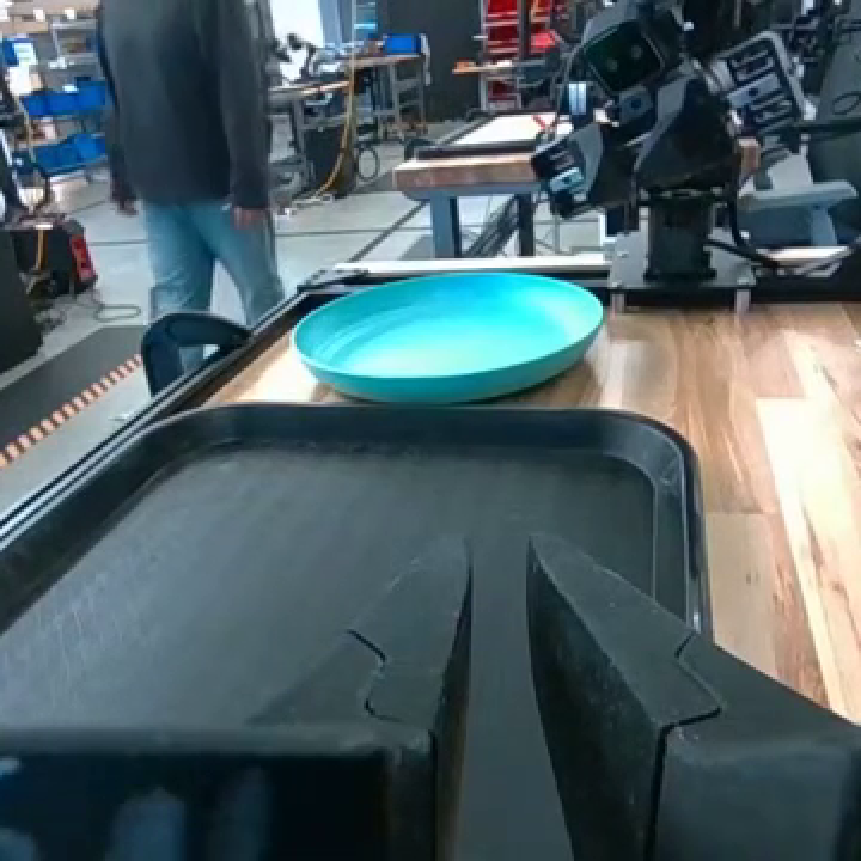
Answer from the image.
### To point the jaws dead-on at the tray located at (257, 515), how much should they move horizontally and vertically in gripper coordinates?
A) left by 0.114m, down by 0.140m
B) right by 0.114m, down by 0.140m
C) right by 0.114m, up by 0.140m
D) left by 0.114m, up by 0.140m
A)

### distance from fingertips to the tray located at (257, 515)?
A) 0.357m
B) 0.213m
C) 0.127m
A)

